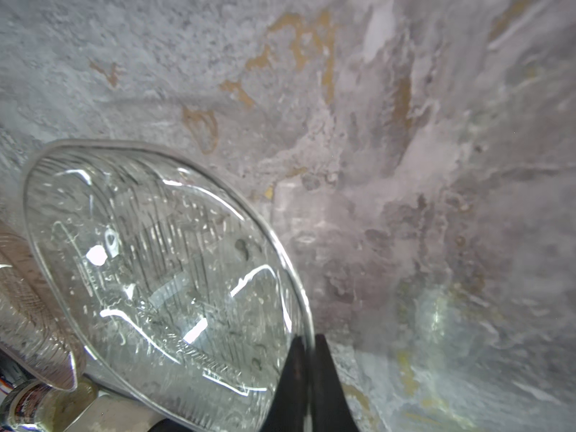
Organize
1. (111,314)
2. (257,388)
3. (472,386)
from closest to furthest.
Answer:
1. (472,386)
2. (257,388)
3. (111,314)

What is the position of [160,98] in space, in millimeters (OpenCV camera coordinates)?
(-44, -39, 88)

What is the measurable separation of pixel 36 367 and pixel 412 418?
0.291m

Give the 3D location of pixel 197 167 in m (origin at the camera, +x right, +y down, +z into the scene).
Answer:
(-0.033, -0.017, 0.092)

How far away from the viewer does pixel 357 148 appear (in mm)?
68

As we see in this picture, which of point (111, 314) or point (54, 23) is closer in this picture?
point (54, 23)

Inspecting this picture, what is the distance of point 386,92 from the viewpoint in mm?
60

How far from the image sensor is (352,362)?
0.101m

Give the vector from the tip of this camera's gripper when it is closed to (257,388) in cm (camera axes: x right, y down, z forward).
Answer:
(-2.2, 3.4, 3.2)

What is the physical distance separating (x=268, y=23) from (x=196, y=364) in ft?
0.495

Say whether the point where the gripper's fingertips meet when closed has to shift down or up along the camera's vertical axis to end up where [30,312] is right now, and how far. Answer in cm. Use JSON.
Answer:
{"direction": "down", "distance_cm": 2.6}

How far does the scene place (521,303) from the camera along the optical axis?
66 millimetres

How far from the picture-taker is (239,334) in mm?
115

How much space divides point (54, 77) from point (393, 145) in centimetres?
13.4

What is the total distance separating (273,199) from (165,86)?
51mm

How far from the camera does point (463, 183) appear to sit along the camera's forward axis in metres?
0.060

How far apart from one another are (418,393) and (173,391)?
0.143 meters

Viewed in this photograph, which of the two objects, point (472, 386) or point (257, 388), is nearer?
point (472, 386)

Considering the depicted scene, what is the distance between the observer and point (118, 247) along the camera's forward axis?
0.395ft

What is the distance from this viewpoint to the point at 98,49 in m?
0.091

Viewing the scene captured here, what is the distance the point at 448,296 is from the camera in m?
0.074

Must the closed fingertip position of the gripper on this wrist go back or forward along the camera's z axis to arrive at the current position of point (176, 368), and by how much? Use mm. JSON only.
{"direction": "forward", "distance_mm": 53}

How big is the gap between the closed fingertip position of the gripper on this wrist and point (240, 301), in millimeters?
32

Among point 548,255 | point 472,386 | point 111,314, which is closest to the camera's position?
point 548,255

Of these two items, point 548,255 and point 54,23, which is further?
point 54,23

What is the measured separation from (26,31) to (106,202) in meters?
0.066

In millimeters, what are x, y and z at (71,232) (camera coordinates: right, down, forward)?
(-106, 7, 129)
